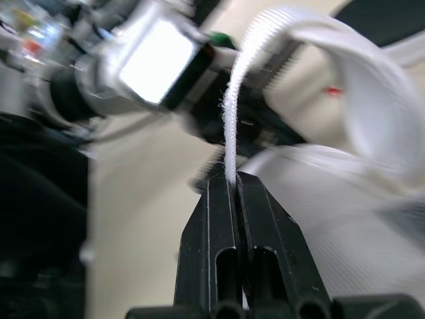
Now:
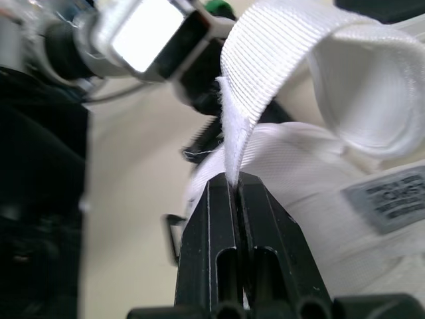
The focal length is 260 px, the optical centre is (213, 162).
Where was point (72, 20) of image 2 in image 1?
[74, 63]
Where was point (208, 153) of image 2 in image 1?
hidden
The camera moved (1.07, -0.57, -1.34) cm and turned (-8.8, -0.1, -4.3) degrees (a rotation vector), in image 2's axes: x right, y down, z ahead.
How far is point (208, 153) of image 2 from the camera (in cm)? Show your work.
Same point in image 1: hidden, so can't triangulate
Depth ≈ 17.0 cm
